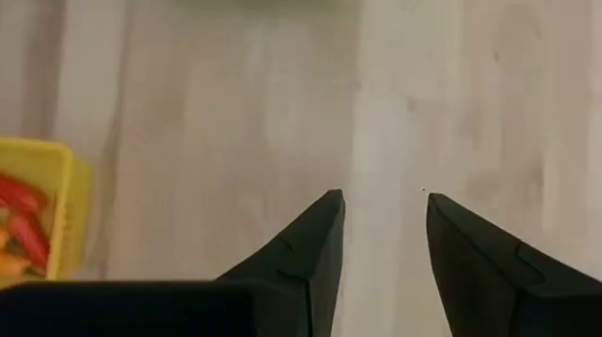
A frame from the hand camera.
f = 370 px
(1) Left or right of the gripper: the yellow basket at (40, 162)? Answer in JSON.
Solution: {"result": "left"}
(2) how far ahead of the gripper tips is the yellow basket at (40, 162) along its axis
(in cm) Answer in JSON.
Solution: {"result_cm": 15.2}
